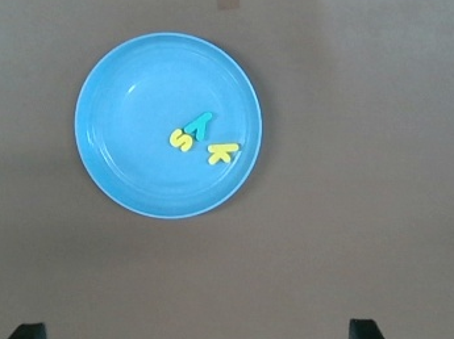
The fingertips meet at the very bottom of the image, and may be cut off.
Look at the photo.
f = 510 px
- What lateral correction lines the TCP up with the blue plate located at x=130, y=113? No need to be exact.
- Left 10 cm
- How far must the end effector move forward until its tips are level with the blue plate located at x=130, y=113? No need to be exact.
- 40 cm
